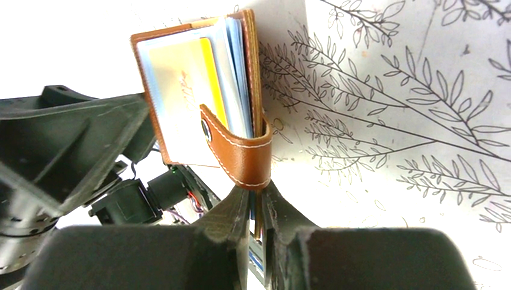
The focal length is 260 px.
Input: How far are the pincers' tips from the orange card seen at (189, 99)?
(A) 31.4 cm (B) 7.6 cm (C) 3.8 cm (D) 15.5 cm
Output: B
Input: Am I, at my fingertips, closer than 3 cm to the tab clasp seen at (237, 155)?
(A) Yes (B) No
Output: B
